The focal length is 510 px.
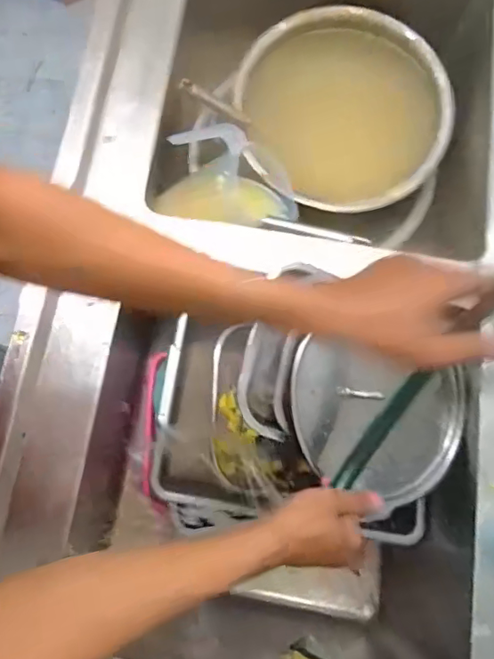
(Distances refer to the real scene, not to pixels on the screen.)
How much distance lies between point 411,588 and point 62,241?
30.75 inches

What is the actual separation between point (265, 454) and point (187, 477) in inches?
4.38

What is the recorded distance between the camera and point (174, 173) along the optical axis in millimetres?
777

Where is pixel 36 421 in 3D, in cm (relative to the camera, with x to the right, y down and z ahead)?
(-25.6, 10.9, 59.9)

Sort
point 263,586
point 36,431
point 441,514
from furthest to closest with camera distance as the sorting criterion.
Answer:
1. point 263,586
2. point 441,514
3. point 36,431

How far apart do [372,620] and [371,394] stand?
44.0 cm

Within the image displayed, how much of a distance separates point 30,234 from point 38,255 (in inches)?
0.62

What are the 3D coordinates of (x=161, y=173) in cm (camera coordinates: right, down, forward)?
(-13.8, -24.6, 77.9)

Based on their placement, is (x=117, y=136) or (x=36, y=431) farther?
(x=117, y=136)

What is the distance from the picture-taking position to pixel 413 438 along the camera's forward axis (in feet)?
2.409

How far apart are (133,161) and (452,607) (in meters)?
0.791

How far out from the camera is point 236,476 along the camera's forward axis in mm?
703

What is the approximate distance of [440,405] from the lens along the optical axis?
0.729 metres

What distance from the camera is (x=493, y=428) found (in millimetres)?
786

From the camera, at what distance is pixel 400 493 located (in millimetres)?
645

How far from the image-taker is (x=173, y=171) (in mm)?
776

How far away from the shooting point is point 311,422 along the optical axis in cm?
62.6

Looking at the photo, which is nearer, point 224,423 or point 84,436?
point 84,436

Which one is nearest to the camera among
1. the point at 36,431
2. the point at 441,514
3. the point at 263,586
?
the point at 36,431

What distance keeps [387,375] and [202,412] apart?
10.80 inches

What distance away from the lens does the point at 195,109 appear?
752 mm

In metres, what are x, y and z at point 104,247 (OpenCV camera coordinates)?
(-0.096, -0.055, 0.328)

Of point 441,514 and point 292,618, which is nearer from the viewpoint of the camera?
point 441,514
